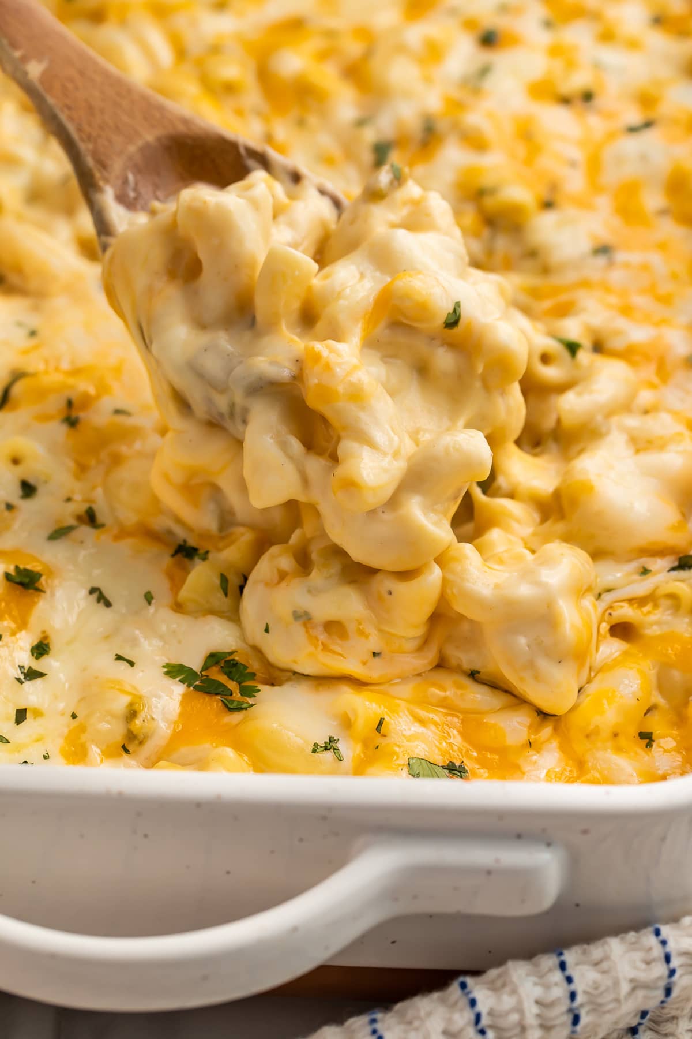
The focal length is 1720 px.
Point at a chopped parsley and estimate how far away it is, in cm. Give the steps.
Position in the image: (214, 684)
Edges: (163, 666), (258, 687)
Span in the image = √((258 - 163)² + (687 - 666)²) = 97 px
Real span ≈ 2.2 cm
Distance = focal length · real span / span in the image = 1720 · 2.2 / 97 = 39.0 cm
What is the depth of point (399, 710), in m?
0.38
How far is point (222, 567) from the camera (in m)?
0.41
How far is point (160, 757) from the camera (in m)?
0.38
